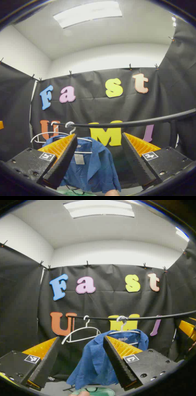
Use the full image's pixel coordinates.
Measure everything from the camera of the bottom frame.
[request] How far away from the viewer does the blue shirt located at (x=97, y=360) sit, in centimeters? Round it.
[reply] 31 cm.
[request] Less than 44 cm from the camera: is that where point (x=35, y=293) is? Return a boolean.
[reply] False
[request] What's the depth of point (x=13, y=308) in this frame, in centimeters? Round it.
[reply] 50 cm.
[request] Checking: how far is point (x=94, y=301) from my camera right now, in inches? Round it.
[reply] 36 in.
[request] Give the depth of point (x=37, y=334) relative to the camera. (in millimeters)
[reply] 763 mm.
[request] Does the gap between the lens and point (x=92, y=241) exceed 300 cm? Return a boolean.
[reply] False
